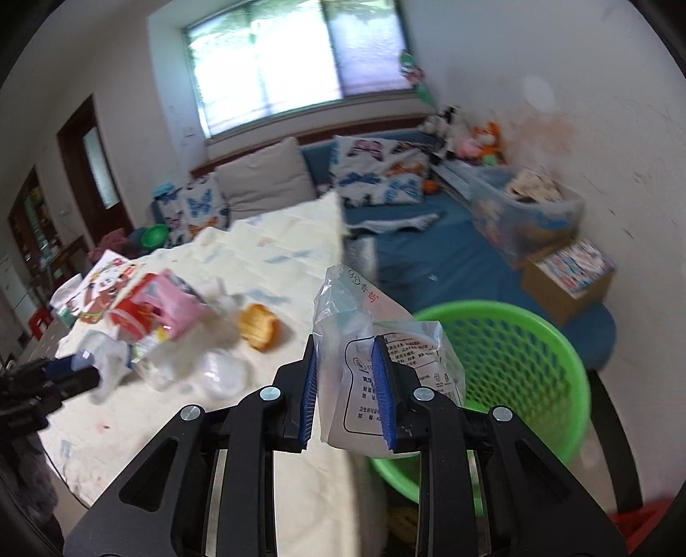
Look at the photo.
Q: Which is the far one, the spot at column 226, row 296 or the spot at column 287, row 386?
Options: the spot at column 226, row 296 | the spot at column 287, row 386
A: the spot at column 226, row 296
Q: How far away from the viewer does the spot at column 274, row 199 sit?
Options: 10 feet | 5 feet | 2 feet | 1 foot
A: 5 feet
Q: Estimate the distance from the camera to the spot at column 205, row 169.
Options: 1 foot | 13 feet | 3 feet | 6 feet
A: 6 feet
